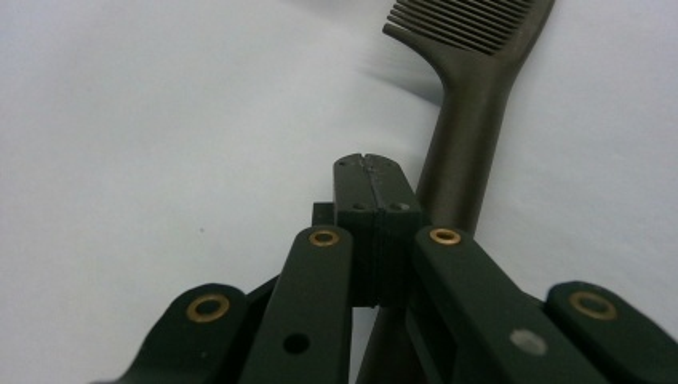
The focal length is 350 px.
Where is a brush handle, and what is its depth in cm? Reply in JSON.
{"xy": [454, 172], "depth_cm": 9.3}
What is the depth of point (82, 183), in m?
0.136
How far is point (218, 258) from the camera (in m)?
0.114
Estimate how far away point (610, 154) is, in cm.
10.3
